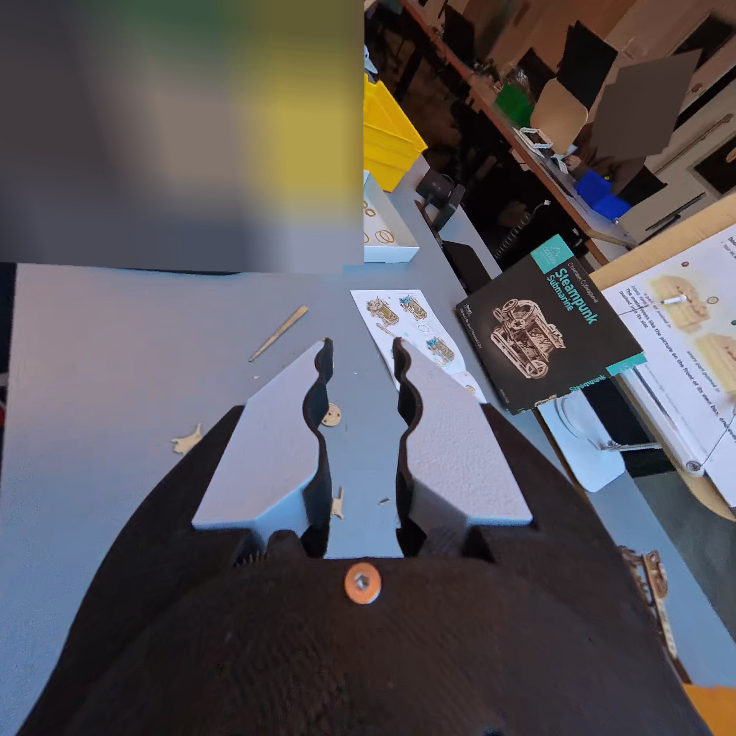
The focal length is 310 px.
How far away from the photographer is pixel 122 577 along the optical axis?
0.179ft

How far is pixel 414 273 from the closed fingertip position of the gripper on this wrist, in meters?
0.42

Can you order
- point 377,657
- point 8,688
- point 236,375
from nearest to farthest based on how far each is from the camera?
point 377,657
point 8,688
point 236,375

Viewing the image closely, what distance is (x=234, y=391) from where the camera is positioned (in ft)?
0.96

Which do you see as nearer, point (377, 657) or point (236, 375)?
point (377, 657)

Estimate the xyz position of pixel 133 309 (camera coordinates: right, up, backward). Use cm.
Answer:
(-21.5, 5.4, -28.4)

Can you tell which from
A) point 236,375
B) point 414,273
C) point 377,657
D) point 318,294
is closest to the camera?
point 377,657

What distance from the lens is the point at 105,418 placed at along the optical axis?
236 mm

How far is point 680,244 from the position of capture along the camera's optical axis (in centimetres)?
39.1

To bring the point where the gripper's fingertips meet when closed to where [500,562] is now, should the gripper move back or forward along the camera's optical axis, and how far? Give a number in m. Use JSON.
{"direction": "back", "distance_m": 0.097}

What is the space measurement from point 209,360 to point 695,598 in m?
0.76

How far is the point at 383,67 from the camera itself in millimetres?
3524

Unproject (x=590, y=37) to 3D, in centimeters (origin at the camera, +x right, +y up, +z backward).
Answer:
(102.3, 152.0, -142.2)

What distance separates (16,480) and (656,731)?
1.009 ft

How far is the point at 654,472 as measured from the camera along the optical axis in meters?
1.17

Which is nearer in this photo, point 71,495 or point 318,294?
point 71,495

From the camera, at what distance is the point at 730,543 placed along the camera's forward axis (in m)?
2.37

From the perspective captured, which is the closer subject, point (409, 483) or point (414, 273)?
point (409, 483)

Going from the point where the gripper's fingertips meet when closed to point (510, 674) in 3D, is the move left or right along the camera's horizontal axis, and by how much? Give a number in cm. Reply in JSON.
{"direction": "right", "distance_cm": 2.1}

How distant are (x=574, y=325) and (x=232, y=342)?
41.8cm

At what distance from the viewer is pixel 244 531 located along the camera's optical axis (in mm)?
62

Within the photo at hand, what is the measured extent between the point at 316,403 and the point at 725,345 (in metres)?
0.50

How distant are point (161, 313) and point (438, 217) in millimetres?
538

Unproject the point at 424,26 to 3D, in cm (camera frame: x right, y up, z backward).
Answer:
(37.4, 227.3, -205.6)

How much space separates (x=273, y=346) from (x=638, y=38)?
5750 millimetres

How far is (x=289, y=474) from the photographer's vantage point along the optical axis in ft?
0.24

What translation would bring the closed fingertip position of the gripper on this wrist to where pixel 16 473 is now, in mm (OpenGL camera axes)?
(-226, -82, -47)
